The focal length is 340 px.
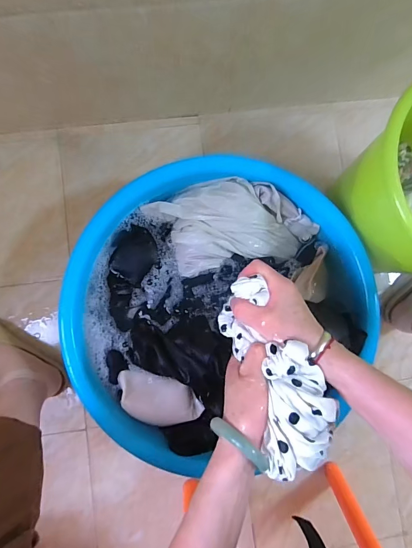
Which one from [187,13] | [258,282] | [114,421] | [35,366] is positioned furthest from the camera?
[35,366]

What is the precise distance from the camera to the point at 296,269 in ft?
1.895

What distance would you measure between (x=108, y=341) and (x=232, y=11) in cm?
52.2

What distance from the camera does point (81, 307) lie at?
54.4 cm

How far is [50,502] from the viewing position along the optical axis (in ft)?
2.240

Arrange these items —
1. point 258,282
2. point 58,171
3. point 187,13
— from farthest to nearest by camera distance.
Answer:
point 58,171 → point 187,13 → point 258,282

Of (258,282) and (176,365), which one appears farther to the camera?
(176,365)

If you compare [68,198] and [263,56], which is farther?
[68,198]

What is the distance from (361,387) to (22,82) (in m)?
0.697

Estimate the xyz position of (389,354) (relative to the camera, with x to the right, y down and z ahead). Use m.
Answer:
(0.396, 0.173, 0.738)

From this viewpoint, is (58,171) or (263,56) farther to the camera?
(58,171)

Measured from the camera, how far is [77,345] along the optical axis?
0.533 m

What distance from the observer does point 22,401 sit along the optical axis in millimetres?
532

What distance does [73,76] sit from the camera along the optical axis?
0.586 meters

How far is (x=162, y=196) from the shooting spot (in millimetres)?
583

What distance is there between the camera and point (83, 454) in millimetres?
682

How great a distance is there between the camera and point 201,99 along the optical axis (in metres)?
0.660

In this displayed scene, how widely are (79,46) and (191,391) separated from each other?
56.8 centimetres

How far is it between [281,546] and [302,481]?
12.6cm

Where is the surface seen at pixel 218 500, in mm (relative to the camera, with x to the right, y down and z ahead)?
(12, 199, 306)

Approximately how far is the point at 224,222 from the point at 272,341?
0.255 meters

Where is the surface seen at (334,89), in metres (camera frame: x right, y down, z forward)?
(0.268, -0.385, 0.694)

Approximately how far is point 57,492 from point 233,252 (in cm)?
58.3
